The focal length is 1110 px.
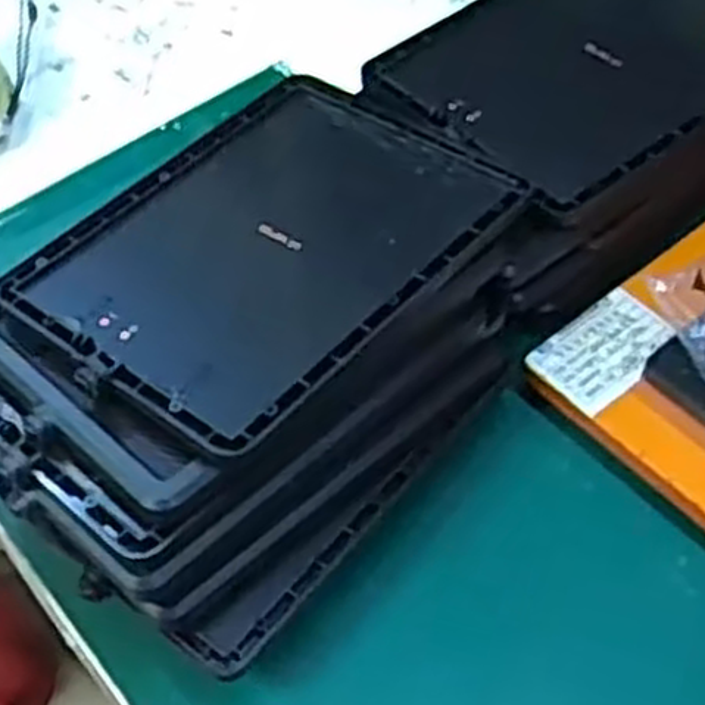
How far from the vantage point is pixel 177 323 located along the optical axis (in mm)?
369

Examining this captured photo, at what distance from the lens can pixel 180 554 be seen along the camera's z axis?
33.4cm

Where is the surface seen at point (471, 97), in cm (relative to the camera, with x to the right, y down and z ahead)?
(4.8, -10.4, 46.0)

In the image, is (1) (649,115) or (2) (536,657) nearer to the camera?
(2) (536,657)

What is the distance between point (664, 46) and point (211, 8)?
9.94 inches

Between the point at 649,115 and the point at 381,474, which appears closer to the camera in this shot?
the point at 381,474

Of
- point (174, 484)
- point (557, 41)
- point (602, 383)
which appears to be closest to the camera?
point (174, 484)

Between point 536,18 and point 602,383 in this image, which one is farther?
point 536,18

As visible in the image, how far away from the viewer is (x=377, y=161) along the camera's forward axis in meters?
0.422

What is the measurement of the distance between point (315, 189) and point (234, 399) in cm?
10.5

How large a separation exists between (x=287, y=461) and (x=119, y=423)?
0.180ft

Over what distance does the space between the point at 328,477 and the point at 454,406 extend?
2.40 inches

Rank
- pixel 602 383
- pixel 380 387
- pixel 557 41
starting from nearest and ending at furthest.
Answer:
pixel 380 387 < pixel 602 383 < pixel 557 41

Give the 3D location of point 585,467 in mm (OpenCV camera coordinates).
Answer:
(87, 43, 420)

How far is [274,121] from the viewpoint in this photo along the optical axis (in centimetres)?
43.7

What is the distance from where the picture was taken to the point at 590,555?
412 mm

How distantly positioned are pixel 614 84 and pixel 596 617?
0.699ft

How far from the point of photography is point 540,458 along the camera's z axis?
0.424 m

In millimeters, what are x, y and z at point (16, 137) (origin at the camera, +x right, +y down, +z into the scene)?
(-166, -106, 544)

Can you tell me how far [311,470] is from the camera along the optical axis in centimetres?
36.5

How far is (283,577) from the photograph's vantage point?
1.207 ft

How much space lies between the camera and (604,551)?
1.351 ft

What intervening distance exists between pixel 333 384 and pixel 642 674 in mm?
154
